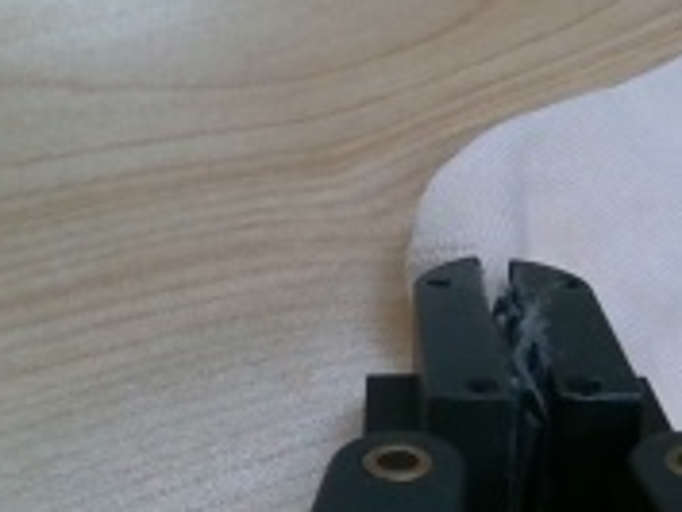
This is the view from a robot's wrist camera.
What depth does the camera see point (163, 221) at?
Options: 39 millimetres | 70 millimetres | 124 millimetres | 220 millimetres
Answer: 124 millimetres
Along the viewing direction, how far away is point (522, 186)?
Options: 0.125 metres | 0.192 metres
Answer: 0.125 metres
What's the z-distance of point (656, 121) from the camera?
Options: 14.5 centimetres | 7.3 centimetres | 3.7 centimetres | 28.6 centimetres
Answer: 14.5 centimetres
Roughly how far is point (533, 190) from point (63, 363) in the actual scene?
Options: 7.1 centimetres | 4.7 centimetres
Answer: 7.1 centimetres
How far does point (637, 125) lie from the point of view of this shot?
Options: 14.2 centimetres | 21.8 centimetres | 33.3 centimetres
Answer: 14.2 centimetres
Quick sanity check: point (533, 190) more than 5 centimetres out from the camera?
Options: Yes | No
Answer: Yes
